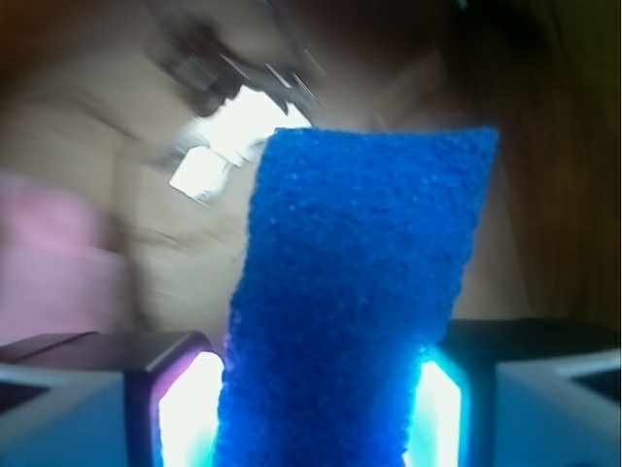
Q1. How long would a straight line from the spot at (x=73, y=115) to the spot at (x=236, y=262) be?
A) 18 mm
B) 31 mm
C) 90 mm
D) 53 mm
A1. C)

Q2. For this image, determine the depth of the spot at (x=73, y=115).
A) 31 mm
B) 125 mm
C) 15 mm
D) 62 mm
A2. B)

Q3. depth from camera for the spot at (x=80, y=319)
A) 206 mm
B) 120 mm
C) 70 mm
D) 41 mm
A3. B)

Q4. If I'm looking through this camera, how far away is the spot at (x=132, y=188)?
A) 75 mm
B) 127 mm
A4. B)

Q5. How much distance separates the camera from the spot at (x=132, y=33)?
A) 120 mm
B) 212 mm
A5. A)

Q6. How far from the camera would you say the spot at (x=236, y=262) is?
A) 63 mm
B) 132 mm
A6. B)

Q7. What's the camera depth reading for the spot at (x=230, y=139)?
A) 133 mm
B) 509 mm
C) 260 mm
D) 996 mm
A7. A)

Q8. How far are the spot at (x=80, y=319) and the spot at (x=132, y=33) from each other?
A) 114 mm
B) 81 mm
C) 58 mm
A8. A)

